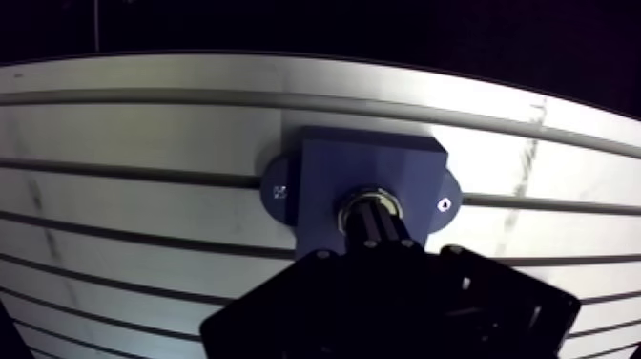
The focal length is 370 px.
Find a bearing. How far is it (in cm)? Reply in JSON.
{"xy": [386, 199], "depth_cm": 18.3}
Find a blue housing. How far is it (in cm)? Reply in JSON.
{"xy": [367, 162], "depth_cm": 18.0}
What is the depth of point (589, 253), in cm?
23.4
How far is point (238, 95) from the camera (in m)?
0.20
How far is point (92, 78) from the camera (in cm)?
18.7
